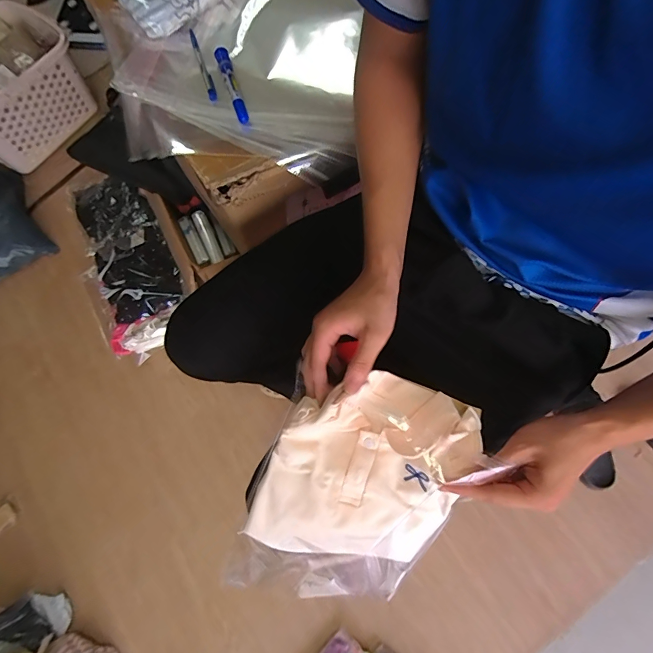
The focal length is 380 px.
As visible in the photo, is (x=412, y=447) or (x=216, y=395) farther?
(x=216, y=395)

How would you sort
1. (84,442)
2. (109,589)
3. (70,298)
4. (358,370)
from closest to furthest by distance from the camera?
(358,370), (109,589), (84,442), (70,298)

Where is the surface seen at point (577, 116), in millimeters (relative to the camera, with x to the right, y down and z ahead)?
(157, -132, 240)

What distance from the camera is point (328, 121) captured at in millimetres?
537

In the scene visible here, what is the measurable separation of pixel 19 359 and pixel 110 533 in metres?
0.52

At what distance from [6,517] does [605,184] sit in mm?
1269

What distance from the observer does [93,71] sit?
130.4 cm

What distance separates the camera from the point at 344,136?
0.54 meters

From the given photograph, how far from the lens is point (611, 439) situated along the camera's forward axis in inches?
13.30

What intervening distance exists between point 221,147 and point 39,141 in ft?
3.29

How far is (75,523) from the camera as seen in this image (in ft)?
2.94

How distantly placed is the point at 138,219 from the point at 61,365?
457mm

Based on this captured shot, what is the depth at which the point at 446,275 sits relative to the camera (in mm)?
406

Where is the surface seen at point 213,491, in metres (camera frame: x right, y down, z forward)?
(-0.274, 0.399, 0.929)

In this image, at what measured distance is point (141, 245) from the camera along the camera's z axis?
1036 mm

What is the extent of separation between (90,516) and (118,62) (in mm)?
931

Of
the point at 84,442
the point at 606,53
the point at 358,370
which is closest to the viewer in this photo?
the point at 606,53

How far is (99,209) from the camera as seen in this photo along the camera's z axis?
1.12 m

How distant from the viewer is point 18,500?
917 mm

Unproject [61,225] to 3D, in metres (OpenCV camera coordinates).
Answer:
(-0.780, -0.296, 1.129)

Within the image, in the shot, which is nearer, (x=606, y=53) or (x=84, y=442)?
(x=606, y=53)

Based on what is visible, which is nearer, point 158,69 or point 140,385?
point 158,69

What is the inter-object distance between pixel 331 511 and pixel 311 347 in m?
0.18
